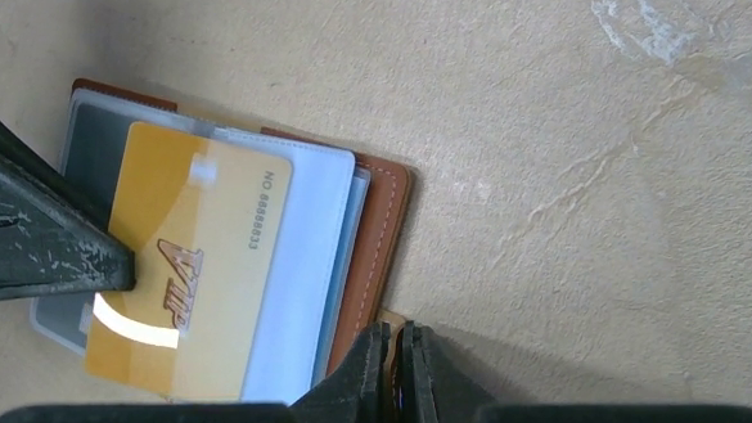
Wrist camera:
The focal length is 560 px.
Is the pointing axis of your fingers within 0.04m of the brown cover at <390, 175>? Reply YES or NO.
YES
Horizontally speaking, is the gold card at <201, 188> right of the tool tip? Reply YES or NO.
NO
How far should I advance the hand so its fingertips are level with the brown cover at <390, 175>? Roughly is fine.
0.04m
Tell me the distance from the viewpoint to the gold card. Roughly is fine.
0.18m
